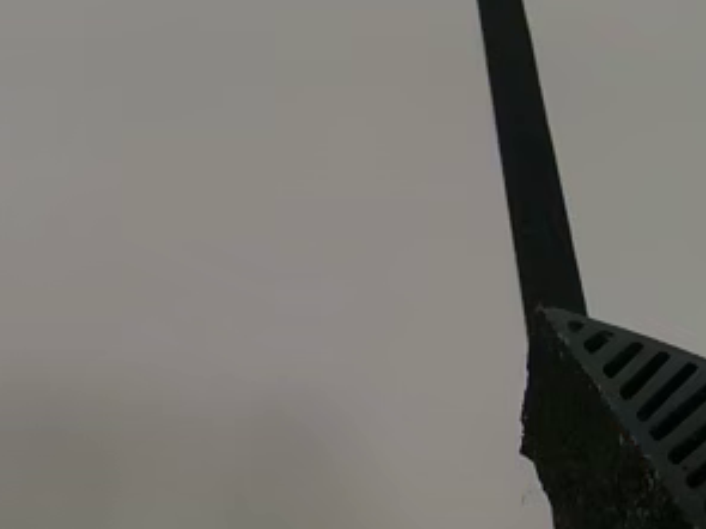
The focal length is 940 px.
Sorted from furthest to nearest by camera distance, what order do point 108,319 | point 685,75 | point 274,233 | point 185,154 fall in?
point 685,75
point 185,154
point 274,233
point 108,319

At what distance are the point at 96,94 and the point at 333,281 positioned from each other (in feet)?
0.540

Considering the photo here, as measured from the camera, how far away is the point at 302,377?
340 millimetres

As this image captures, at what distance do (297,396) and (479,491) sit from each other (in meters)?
0.072

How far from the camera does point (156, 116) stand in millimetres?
442

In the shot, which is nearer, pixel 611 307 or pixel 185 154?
pixel 611 307

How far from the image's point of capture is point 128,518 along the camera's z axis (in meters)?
0.295

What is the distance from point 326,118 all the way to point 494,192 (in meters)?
0.087

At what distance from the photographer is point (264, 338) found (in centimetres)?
35.2

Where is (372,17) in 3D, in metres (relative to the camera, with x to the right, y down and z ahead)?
(0.009, -0.127, 0.505)

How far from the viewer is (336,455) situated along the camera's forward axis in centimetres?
31.8

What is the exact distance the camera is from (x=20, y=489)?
0.984 ft

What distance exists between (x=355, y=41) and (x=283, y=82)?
5.0 centimetres

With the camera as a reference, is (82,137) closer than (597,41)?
Yes

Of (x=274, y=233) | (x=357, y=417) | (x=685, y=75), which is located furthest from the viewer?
(x=685, y=75)

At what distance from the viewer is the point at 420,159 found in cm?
42.8

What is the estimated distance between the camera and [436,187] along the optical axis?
41.5cm

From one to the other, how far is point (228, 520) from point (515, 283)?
15.2 cm

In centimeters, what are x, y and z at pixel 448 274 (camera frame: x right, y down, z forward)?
(3.8, 0.4, 38.0)

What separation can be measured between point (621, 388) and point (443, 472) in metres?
0.220

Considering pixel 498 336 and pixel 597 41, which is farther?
pixel 597 41

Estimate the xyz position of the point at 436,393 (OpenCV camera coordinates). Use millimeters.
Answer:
(30, 47, 338)

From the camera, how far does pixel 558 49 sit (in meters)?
0.492
